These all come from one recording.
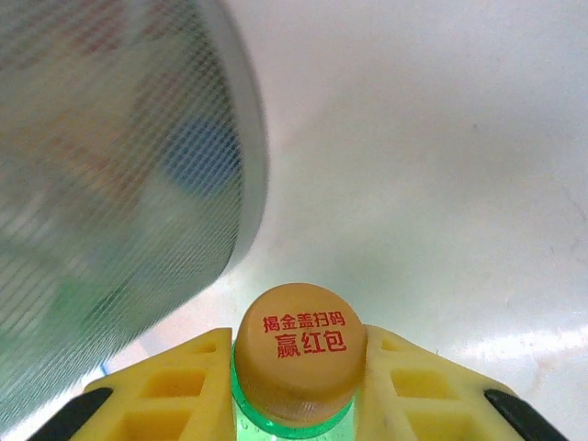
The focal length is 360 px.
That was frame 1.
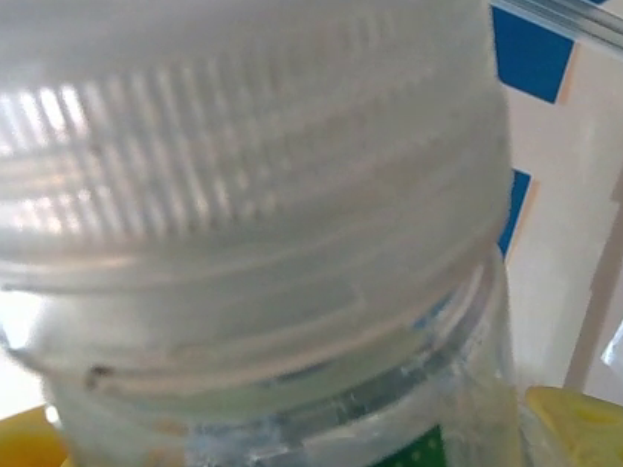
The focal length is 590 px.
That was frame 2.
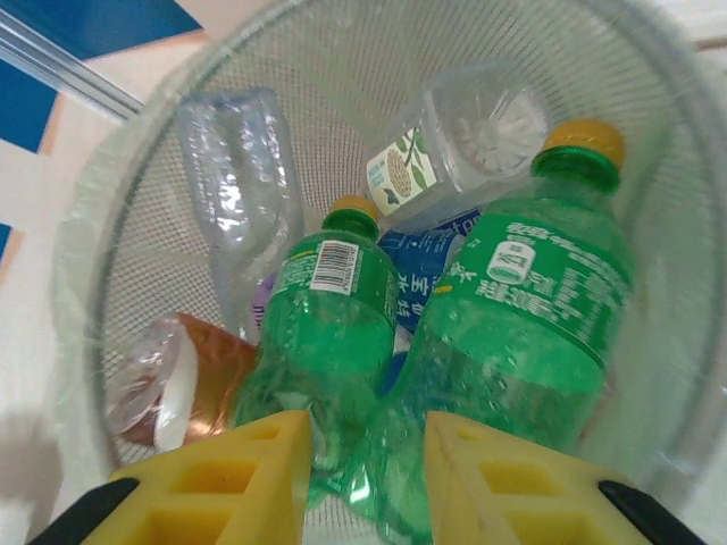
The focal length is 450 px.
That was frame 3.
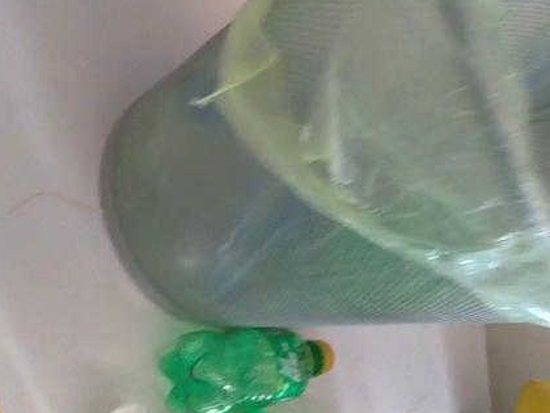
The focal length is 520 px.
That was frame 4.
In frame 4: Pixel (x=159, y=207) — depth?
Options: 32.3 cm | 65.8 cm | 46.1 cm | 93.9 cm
32.3 cm
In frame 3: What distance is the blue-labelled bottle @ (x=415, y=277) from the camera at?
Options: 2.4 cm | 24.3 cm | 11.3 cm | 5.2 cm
24.3 cm
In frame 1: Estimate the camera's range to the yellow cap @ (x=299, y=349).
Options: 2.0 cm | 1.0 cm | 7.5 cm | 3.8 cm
7.5 cm
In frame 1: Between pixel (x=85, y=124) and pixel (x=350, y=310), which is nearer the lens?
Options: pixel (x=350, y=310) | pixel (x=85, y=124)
pixel (x=350, y=310)
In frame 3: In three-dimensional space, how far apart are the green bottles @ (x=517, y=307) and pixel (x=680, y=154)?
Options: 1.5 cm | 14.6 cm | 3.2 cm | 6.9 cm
6.9 cm
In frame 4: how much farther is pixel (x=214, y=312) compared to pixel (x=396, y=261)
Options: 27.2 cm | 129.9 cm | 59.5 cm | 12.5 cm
12.5 cm
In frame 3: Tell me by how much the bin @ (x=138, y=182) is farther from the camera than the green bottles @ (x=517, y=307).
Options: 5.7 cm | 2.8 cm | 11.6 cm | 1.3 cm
11.6 cm
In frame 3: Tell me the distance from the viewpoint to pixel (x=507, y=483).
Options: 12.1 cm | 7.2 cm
7.2 cm
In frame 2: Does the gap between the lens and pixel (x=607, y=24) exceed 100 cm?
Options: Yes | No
No
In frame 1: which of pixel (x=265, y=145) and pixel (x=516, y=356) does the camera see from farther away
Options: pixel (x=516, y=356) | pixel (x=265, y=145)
pixel (x=265, y=145)
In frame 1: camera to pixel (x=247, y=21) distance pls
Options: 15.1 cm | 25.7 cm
15.1 cm
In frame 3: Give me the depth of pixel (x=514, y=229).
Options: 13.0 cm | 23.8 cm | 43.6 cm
13.0 cm
